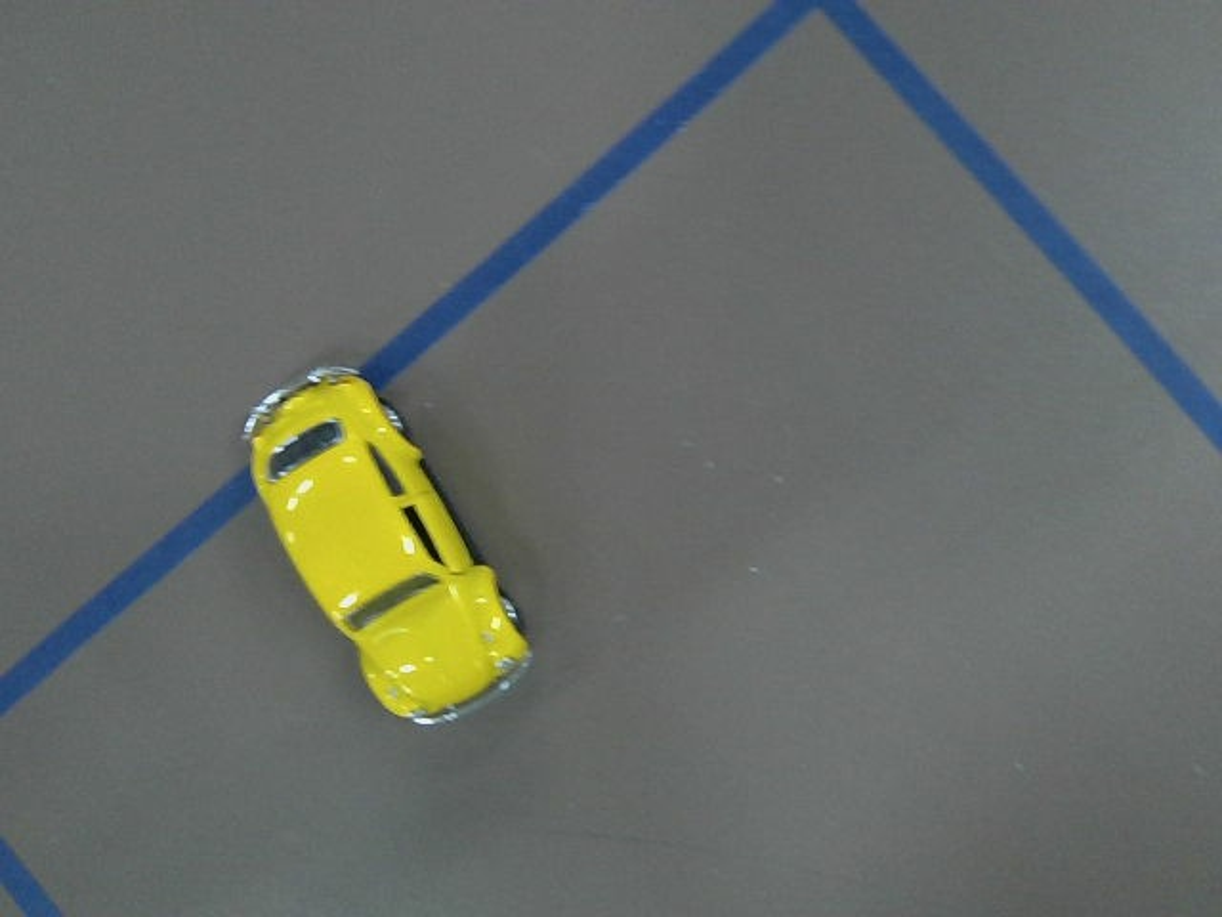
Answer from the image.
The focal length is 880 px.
[INFO] physical length of the yellow beetle toy car: 11.0 cm
[INFO] estimated width of the yellow beetle toy car: 4.4 cm
[INFO] the yellow beetle toy car depth from viewpoint: 23.8 cm
